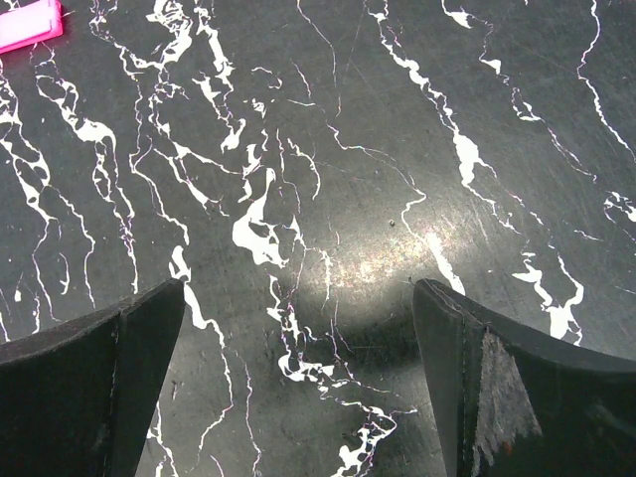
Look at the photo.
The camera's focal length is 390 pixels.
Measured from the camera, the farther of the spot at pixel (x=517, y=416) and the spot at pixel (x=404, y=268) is the spot at pixel (x=404, y=268).
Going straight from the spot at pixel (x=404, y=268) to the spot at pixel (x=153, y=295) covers 13 cm.
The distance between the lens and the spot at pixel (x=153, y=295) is 12 cm.
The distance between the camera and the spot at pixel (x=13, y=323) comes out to 26 cm.
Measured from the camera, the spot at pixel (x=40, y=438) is 7 cm away.
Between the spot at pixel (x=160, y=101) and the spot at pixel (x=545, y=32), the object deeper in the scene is the spot at pixel (x=160, y=101).
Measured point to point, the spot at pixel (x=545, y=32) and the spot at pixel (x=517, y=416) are 21 cm apart.
